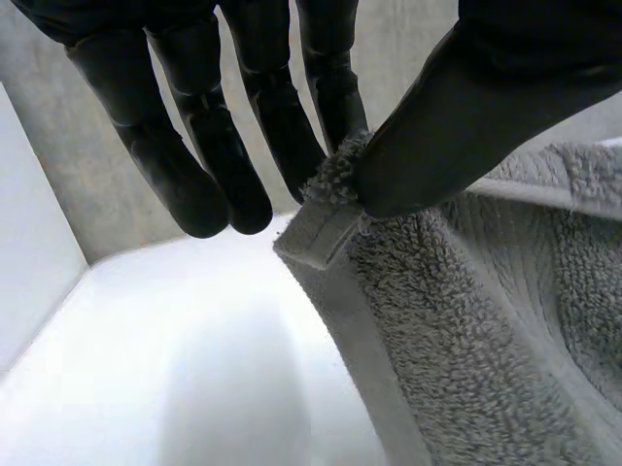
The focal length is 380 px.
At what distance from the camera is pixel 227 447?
0.829ft

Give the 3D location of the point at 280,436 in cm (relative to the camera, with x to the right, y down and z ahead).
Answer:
(-2.1, 13.3, 25.2)

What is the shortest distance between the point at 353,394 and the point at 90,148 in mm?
523

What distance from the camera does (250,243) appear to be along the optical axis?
1.849 feet

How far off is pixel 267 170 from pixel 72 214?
0.313m

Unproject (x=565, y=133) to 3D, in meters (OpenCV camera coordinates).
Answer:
(0.468, -0.190, 0.699)

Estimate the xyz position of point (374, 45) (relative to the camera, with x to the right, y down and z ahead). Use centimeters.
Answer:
(9.6, -29.3, 58.1)

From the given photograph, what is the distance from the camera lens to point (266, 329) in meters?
0.361

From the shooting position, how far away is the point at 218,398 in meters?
0.293

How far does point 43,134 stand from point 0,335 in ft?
0.987

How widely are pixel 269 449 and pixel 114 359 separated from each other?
202 millimetres

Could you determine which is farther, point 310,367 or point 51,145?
point 51,145

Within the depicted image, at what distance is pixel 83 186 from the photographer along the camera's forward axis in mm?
582

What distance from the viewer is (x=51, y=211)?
54.5cm

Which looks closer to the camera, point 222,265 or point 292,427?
point 292,427

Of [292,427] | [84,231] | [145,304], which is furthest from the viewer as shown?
[84,231]

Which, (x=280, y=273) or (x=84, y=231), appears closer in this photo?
(x=280, y=273)

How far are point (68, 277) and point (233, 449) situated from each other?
1.404ft

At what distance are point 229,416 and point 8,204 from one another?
1.295 ft

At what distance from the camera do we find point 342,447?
0.237 meters

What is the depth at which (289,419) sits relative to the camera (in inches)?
10.35

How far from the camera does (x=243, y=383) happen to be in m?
0.302

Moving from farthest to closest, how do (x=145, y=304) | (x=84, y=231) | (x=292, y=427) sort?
(x=84, y=231) > (x=145, y=304) > (x=292, y=427)
